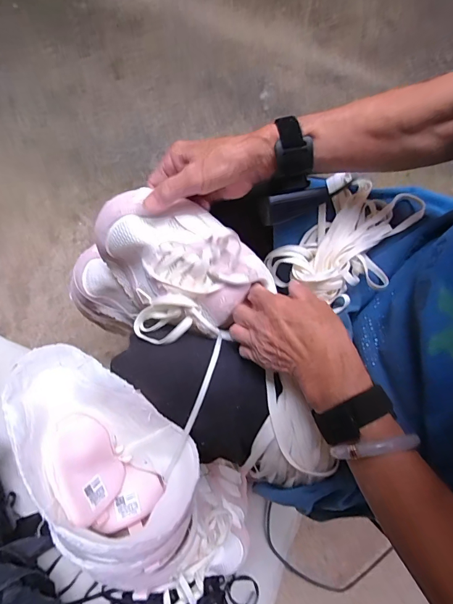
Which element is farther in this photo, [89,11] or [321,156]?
[89,11]

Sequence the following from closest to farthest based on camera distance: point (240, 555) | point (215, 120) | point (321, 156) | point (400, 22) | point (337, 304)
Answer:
point (321, 156) → point (337, 304) → point (240, 555) → point (215, 120) → point (400, 22)

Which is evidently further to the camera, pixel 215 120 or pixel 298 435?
pixel 215 120

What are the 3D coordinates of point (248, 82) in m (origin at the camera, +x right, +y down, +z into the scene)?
(0.065, -0.649, 1.075)

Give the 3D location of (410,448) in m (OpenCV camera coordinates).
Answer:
(0.135, 0.107, 0.267)

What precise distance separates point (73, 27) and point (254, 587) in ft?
5.243

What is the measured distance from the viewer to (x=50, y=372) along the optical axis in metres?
0.373

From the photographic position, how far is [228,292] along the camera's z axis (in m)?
0.375

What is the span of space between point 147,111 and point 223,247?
85.5 centimetres

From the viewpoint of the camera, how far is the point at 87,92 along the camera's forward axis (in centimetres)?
106.1

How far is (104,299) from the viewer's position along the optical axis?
0.463 meters

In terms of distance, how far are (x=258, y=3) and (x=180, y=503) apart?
1451 millimetres

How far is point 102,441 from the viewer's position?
1.309 feet

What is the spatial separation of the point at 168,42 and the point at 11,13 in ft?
1.854

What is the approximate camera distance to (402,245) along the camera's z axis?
0.409 metres

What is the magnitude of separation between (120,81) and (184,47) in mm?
233

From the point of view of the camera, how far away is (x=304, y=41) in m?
1.153

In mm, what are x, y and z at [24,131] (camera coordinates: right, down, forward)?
(-556, -469, 1000)

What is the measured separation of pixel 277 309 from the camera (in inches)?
13.20

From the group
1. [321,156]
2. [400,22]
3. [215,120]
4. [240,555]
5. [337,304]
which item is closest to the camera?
[321,156]

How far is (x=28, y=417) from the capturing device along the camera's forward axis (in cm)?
33.9

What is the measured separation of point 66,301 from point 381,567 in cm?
82.2

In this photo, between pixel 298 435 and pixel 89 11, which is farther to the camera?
pixel 89 11
